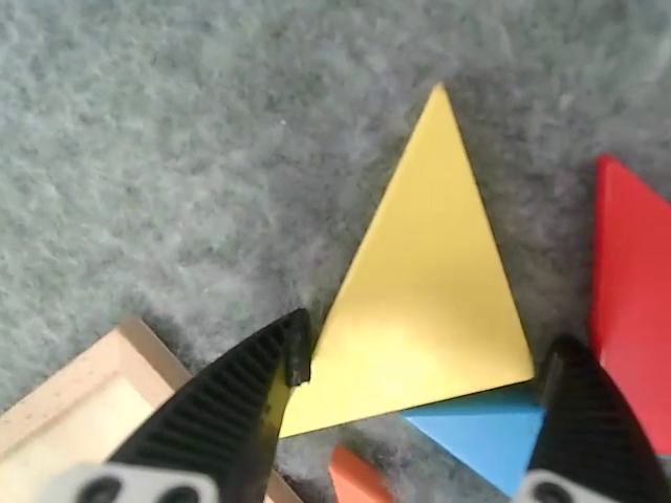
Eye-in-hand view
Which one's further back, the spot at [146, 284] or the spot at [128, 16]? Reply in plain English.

From the camera's viewpoint, the farther of the spot at [146, 284] and the spot at [128, 16] is the spot at [146, 284].

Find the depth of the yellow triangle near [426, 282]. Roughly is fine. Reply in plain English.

The camera sees the yellow triangle near [426, 282] at a depth of 0.10 m.

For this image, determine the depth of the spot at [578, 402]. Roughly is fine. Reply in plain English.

The spot at [578, 402] has a depth from the camera of 0.09 m.

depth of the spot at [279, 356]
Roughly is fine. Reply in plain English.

The range from the camera to the spot at [279, 356] is 0.10 m.

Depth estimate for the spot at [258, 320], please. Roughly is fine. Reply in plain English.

The range from the camera to the spot at [258, 320] is 0.12 m.

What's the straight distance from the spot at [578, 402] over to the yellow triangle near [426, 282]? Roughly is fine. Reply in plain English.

A straight line from the spot at [578, 402] to the yellow triangle near [426, 282] would be 0.04 m long.

